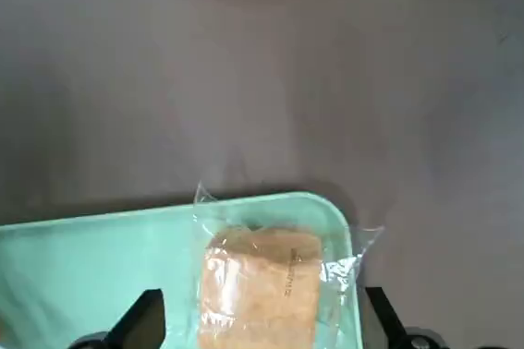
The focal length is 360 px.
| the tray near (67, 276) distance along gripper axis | 10.8 centimeters |
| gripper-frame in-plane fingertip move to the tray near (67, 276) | left: 15.8 centimeters; down: 4.1 centimeters |
